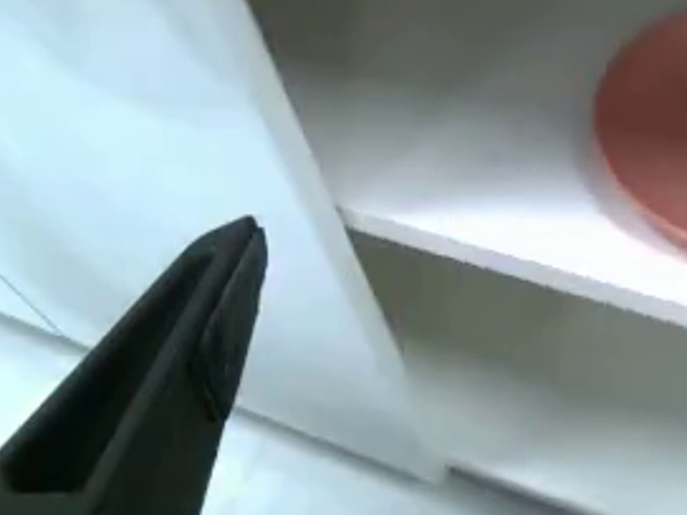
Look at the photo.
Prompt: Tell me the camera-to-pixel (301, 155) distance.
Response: 0.355 metres

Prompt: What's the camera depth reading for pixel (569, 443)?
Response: 0.550 metres

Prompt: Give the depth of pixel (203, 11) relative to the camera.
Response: 0.277 metres

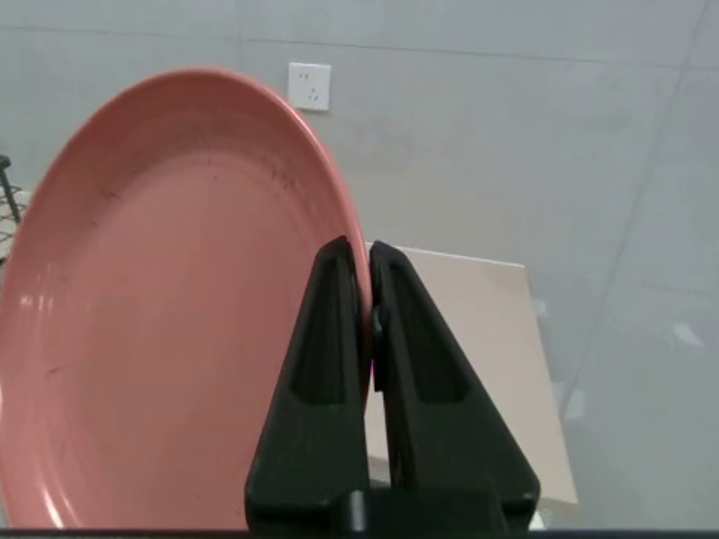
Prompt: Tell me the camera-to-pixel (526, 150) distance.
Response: 0.896 metres

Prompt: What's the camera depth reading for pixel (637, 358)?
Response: 1.063 metres

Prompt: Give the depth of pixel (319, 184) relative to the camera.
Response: 0.131 metres

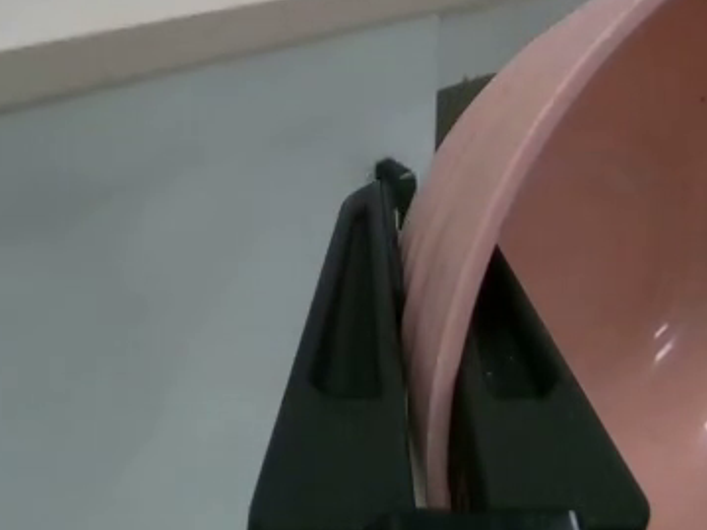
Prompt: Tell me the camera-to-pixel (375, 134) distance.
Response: 0.326 metres

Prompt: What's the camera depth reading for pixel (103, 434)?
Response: 0.302 metres

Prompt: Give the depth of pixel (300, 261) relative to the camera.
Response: 0.334 metres

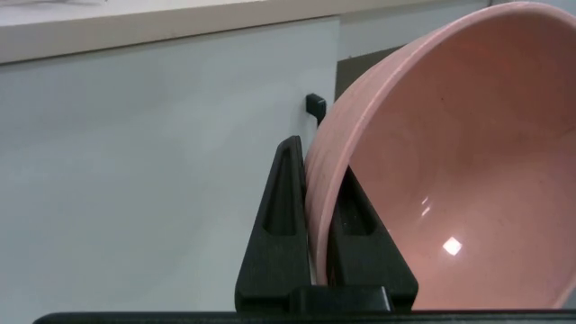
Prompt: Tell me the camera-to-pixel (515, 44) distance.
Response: 0.101 metres

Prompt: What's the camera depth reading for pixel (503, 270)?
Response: 0.147 metres

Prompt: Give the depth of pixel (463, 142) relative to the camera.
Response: 0.147 metres

